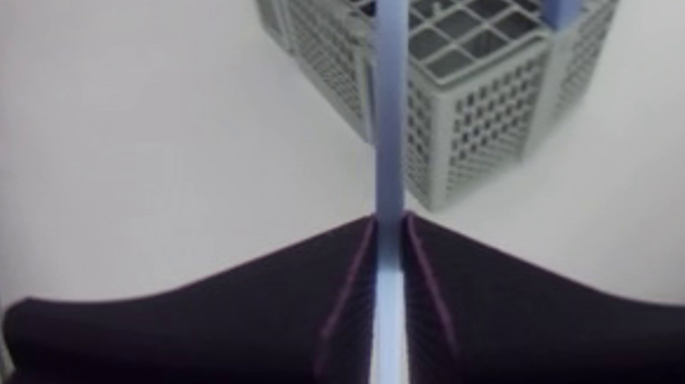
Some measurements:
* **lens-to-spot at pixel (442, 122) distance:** 8.7 inches
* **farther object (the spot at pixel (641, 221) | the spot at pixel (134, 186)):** the spot at pixel (134, 186)
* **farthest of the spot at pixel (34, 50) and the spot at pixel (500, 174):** the spot at pixel (34, 50)
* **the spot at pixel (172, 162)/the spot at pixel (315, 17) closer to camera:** the spot at pixel (315, 17)
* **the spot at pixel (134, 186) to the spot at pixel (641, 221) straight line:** 12.8 inches
